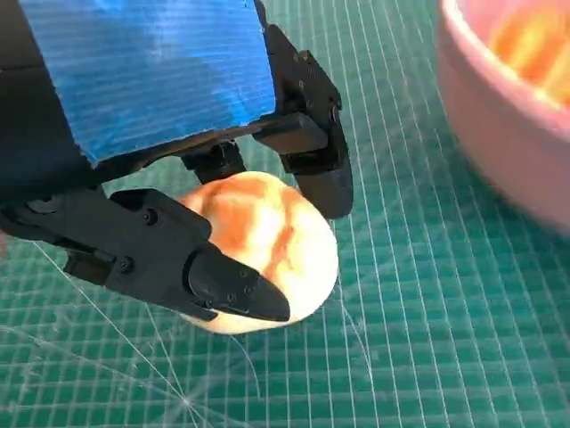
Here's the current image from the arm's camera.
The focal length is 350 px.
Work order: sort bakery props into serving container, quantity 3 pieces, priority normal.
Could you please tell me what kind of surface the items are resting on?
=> A green mat with grid lines
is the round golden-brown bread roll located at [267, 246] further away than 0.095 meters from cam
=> yes
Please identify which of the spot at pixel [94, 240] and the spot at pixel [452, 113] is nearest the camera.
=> the spot at pixel [94, 240]
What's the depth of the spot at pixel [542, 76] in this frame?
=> 0.160 meters
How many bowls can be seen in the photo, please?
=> There is one bowl in view.
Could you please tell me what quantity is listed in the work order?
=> 3 pieces
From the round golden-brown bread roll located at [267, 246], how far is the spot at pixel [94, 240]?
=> 0.069 meters
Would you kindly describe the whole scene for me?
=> A black gripper with a patch of blue tape has its fingers around a rounded, orange and cream object that looks like a bun. It is on a green mat marked with grid lines. At the right edge is part of a pink bowl with something orange and yellow inside.
